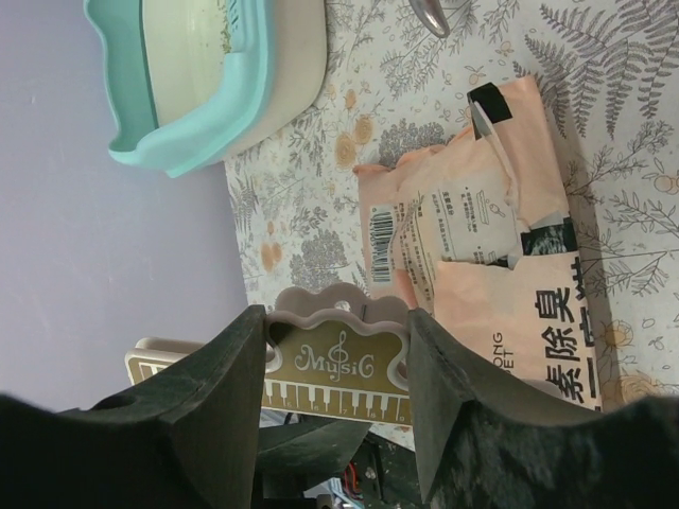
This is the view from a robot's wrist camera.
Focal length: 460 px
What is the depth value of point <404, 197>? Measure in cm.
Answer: Approximately 38.1 cm.
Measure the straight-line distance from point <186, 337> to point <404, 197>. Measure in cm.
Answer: About 58.3 cm.
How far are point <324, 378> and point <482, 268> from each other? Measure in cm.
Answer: 20.9 cm
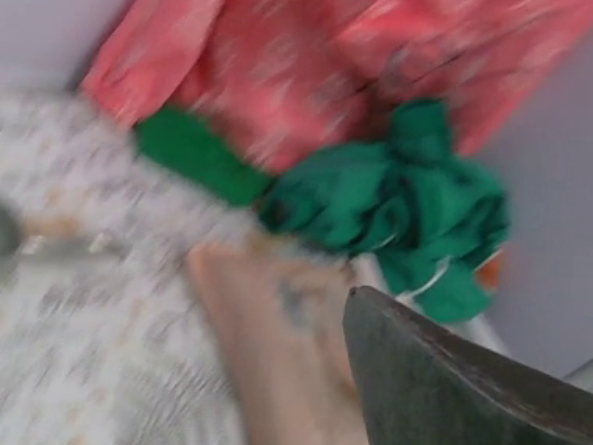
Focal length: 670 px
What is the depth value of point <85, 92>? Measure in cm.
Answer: Approximately 73.4 cm.
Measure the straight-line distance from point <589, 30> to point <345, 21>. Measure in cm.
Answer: About 29.1 cm.
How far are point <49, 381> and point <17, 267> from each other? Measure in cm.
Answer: 10.6 cm
